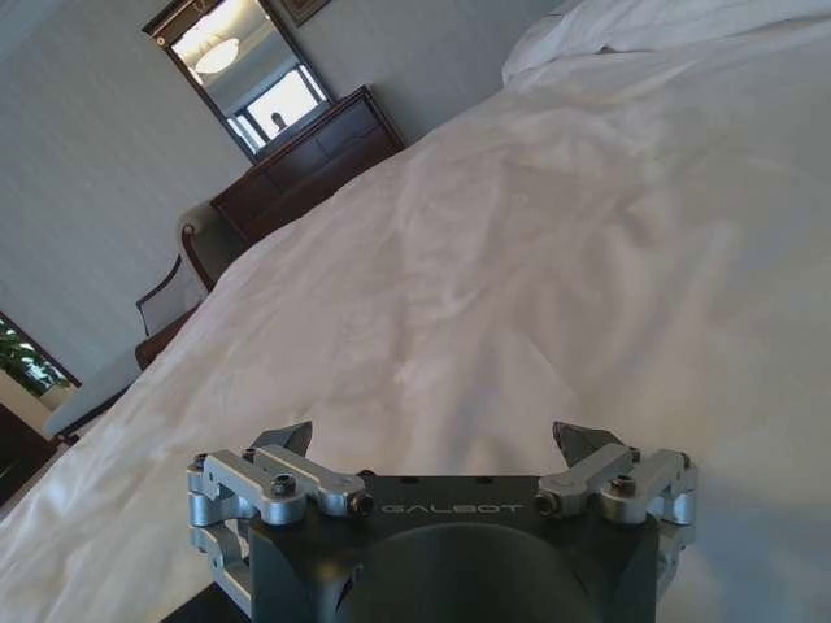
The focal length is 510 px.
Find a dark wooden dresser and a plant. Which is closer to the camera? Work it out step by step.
Dark wooden dresser: at (353, 135), depth ≈ 291.2 cm
Plant: at (24, 364), depth ≈ 474.9 cm
Depths: 291.2 < 474.9
Closer to the camera: dark wooden dresser
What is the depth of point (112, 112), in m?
3.289
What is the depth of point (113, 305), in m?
3.855
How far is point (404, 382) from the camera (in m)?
0.347
